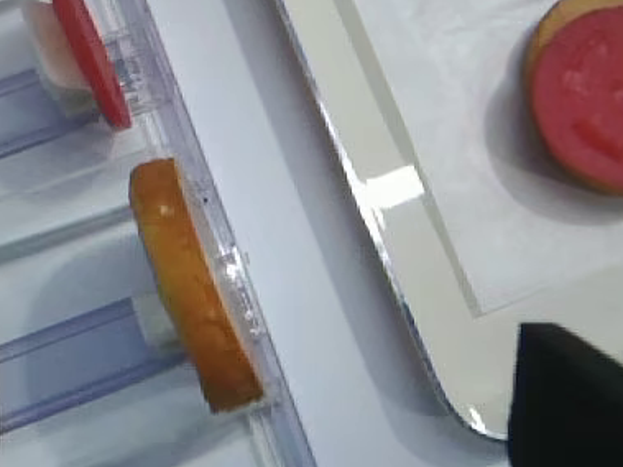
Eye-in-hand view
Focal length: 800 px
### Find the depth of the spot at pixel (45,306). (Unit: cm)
Approx. 34.4 cm.

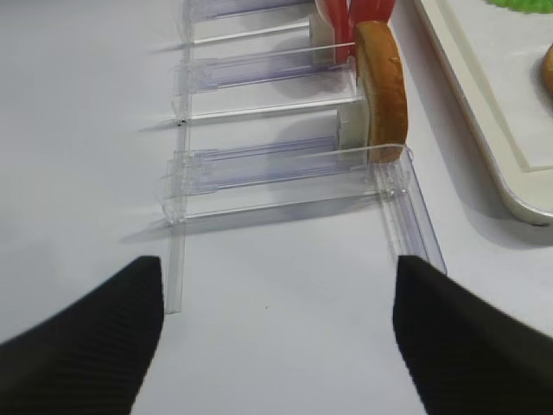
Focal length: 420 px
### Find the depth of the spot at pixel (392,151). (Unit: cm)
Approx. 28.4 cm.

